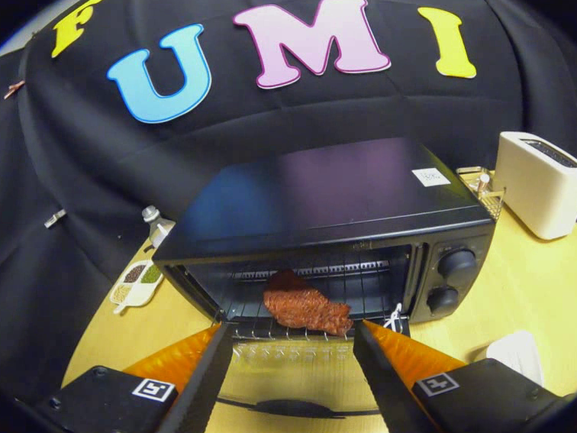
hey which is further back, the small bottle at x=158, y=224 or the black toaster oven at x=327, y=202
My answer is the small bottle.
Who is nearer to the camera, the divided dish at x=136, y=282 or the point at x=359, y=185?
The point at x=359, y=185 sits closer.
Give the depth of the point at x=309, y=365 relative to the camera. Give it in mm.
About 259 millimetres.
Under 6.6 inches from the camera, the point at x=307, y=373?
No.
